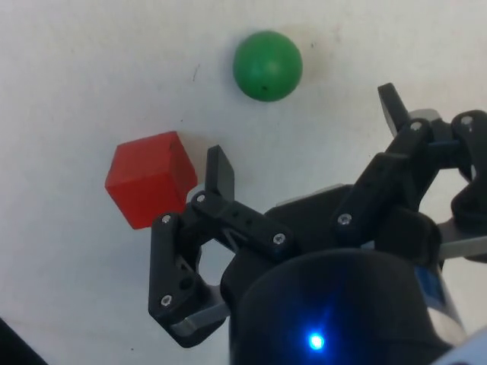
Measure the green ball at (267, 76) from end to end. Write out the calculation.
Physical span ≈ 4.3 cm
Edge pixels: (267, 30), (267, 101)
Span in pixels = 101 - 30 = 71 px
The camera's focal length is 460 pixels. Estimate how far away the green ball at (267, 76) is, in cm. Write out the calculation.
Distance from the camera = focal length · physical span / span in pixels = 460 · 4.3 / 71 = 27.9 cm
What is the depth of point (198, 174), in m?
0.387
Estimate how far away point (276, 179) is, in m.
0.389
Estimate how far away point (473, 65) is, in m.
0.321
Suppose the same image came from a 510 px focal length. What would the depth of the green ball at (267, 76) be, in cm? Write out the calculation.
Distance from the camera = focal length · physical span / span in pixels = 510 · 4.3 / 71 = 30.9 cm
